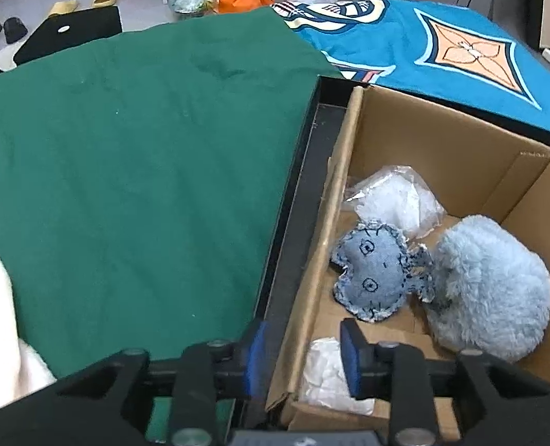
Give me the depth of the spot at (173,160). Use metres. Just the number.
0.317
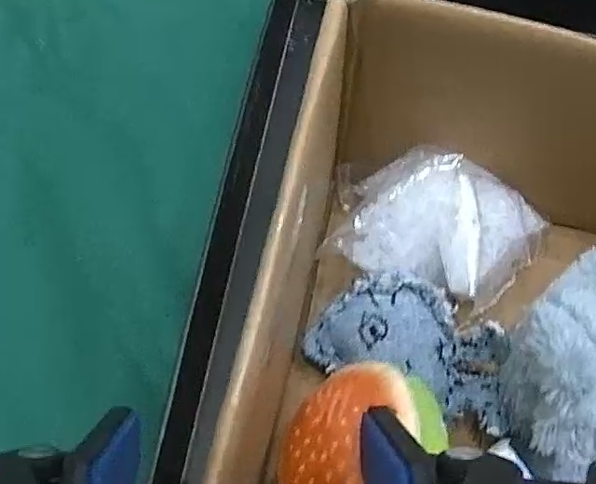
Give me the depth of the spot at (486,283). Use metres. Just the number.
0.198
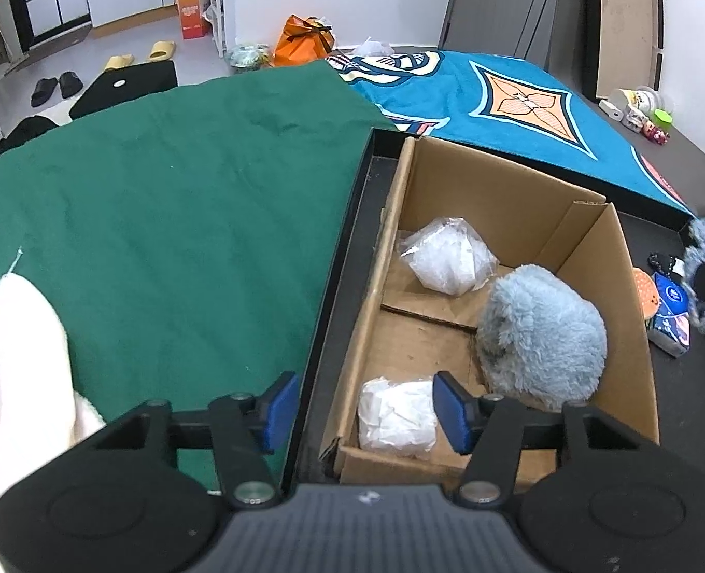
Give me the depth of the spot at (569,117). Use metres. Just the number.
0.462
